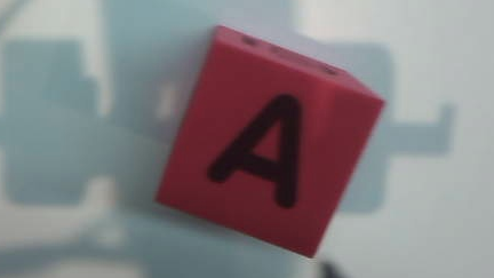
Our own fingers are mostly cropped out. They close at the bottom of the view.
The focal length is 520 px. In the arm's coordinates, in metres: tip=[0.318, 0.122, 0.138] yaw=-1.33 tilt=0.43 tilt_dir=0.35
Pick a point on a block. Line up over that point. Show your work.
Block: at (278, 124)
Spot straight below the gripper: (178, 172)
Error right in the picture ≈ 0.029 m
Error up in the picture ≈ 0.016 m
Picture right, in the arm's axes = (cos(yaw), sin(yaw)) = (cos(-1.33), sin(-1.33)) = (0.238, -0.971)
Picture up, in the arm's axes = (-sin(yaw), cos(yaw)) = (0.971, 0.238)
Move = error right * picture right + error up * picture up = 0.029 * (0.238, -0.971) + 0.016 * (0.971, 0.238) = (0.022, -0.024) m
Goal = tip + move = (0.318, 0.122) + (0.022, -0.024) = (0.340, 0.098) m
Distance to move = sqrt(0.022^2 + (-0.024)^2) = 0.033 m
Lined up before the move (within 0.02 m)? 0.033 >= 0.02, so no
